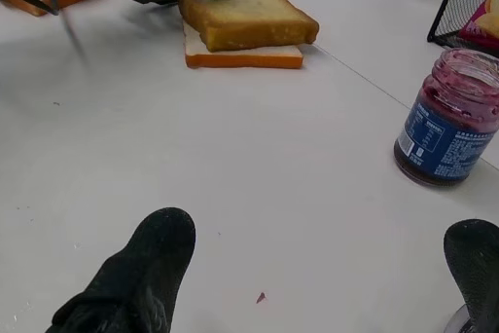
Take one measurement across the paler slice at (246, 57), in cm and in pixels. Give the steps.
Actual size ≈ 10.7 cm
Edge pixels: (184, 44), (296, 68)
Size in pixels = √((296 - 184)² + (68 - 44)²) = 115 px
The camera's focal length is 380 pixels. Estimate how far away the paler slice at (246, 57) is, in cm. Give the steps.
Depth = focal length × actual size / size in pixels = 380 × 10.7 / 115 = 35.4 cm
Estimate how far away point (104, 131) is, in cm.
26.3
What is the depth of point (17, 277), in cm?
18.5
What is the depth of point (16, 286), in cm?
18.1
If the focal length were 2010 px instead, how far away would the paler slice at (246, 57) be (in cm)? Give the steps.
Depth = focal length × actual size / size in pixels = 2010 × 10.7 / 115 = 187.0 cm
